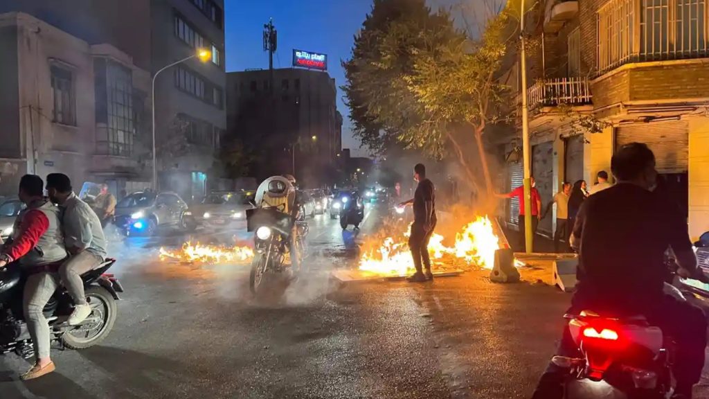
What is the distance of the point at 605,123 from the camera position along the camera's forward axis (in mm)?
13312

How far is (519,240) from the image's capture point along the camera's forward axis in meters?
15.6

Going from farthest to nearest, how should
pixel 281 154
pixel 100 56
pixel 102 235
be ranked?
pixel 281 154
pixel 100 56
pixel 102 235

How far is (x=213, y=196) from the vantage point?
20.4 metres

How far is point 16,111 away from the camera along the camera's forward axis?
865 inches

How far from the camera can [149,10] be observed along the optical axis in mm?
33281

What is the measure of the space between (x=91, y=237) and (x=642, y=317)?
4626 mm

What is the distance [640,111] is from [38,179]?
12.0 m

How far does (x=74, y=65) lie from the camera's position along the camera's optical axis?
24.9m

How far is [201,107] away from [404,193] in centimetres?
1785

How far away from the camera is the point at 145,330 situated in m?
6.08

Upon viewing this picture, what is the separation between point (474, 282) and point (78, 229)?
607 cm

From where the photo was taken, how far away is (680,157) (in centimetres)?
1288

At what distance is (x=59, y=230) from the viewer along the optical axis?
4812 millimetres

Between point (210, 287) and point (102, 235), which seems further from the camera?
point (210, 287)

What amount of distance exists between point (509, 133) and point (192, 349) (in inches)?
661

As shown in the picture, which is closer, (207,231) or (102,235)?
(102,235)

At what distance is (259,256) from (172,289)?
5.16 feet

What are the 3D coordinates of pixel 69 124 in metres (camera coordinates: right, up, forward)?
(-13.51, 3.56, 24.75)

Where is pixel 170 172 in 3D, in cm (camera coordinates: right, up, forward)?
(-1256, 182, 3566)

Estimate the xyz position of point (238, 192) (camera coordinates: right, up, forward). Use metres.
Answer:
(-4.61, 0.26, 20.77)

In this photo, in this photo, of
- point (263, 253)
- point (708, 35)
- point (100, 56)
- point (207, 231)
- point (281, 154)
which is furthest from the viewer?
point (281, 154)
